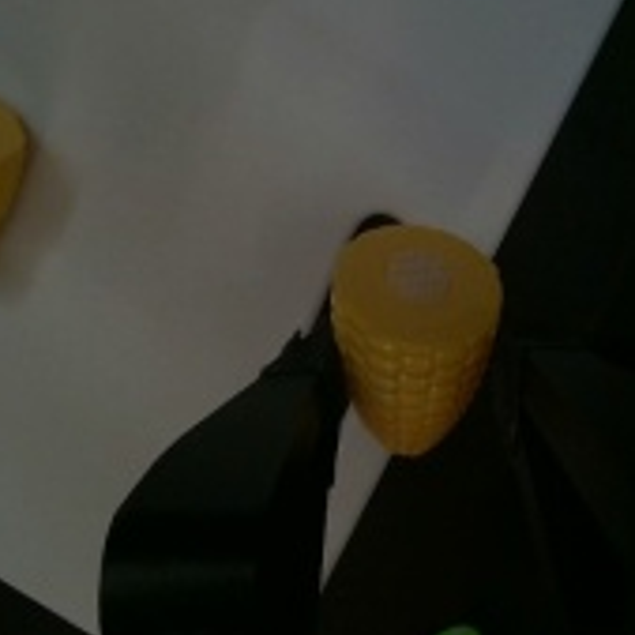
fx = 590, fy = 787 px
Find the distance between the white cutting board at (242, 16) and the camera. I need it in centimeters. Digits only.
18.2
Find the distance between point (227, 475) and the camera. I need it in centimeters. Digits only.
8.5
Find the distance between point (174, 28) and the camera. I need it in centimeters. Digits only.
18.6
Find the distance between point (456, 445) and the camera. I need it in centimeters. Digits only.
20.7
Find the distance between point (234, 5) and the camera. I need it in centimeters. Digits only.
18.2
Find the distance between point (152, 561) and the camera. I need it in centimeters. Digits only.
7.5
